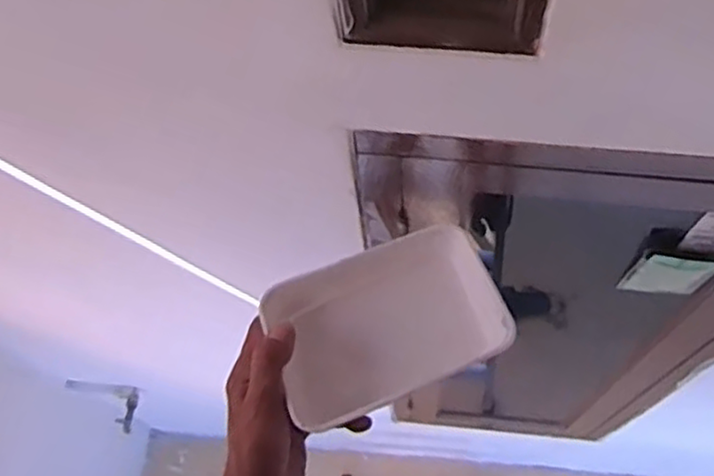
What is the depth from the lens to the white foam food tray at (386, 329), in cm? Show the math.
Edge pixels: (281, 376), (500, 294)
True size parallel to the image plane: about 17.6 cm
Apparent size = sqrt((500 - 281)^2 + (376 - 294)^2) = 234 px
Focal length: about 710 px
Depth = focal length * true size / apparent size = 710 * 17.6 / 234 = 53.4 cm
